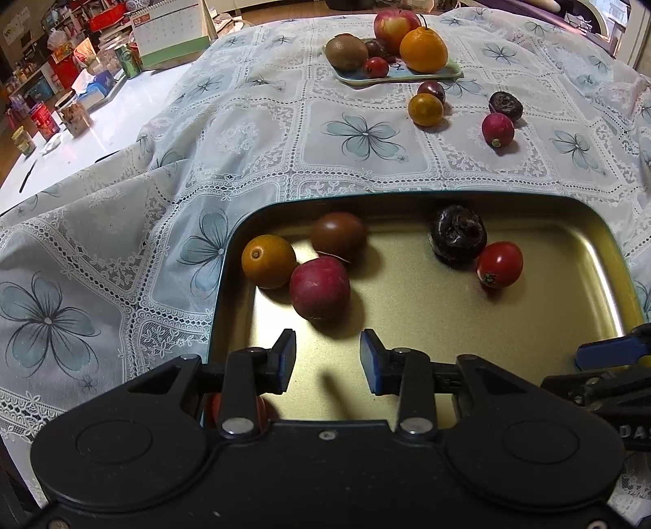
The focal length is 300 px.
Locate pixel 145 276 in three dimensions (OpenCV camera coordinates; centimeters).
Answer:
(-16.0, 1.0, 23.0)

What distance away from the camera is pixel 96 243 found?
0.192 meters

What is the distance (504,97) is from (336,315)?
1.057 ft

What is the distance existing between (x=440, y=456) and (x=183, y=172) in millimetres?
346

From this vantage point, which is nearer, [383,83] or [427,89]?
[427,89]

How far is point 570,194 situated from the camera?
0.232 metres

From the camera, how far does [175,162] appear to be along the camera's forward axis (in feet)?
1.009

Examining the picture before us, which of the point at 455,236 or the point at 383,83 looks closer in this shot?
the point at 455,236

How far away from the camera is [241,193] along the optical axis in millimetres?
262

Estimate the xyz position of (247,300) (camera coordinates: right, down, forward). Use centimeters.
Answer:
(-5.9, 2.5, 21.5)

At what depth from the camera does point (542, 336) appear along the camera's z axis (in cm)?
17.9

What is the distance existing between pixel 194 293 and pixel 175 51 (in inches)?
35.51

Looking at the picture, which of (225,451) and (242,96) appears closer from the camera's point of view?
(225,451)

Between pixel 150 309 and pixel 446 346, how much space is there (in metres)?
0.227

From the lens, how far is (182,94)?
55.6 cm

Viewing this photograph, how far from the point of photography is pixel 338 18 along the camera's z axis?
0.523m

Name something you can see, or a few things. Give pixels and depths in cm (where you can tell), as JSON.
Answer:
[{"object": "orange fruit", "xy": [269, 262], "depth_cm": 19.5}, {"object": "radish", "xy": [320, 288], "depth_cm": 18.1}, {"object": "shallow gold metal tray", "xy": [602, 261]}, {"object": "white lace floral tablecloth", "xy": [366, 134]}]

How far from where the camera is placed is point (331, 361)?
0.629 feet
